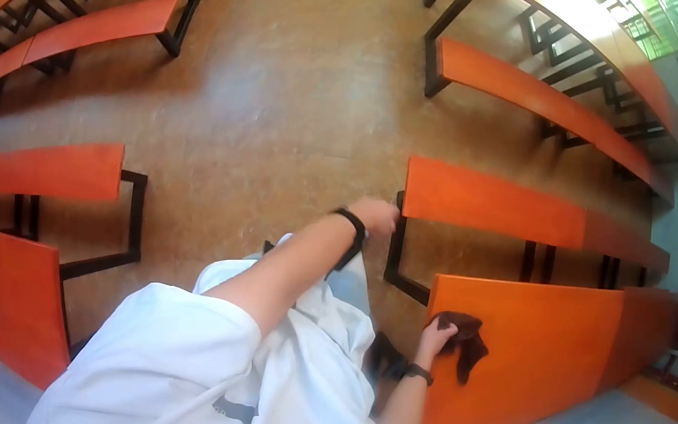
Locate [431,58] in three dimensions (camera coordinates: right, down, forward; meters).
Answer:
(0.540, -0.898, 1.493)

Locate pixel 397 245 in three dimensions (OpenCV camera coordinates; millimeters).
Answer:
(296, 166, 1477)

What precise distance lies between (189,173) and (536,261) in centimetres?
209.4

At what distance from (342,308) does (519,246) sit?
1569 millimetres

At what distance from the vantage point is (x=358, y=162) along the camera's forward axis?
152.4 centimetres

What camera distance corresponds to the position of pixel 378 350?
1342mm

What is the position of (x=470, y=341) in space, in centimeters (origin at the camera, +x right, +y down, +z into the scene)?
(37.2, 35.4, 70.8)

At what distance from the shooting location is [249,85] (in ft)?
4.644

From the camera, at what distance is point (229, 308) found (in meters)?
0.231

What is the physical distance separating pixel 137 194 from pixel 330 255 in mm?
1412

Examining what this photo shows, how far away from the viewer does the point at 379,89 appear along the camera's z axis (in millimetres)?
1536

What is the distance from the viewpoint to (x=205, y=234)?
1.354 meters

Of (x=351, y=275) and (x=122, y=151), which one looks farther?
(x=122, y=151)

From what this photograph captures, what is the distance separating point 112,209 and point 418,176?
1496 mm

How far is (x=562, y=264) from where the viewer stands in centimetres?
158.5

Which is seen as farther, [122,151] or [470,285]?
[122,151]

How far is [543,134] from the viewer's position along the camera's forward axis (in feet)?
5.256

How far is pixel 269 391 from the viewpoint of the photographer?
20.5 centimetres

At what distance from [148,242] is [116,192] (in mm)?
422

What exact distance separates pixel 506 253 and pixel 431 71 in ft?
3.752
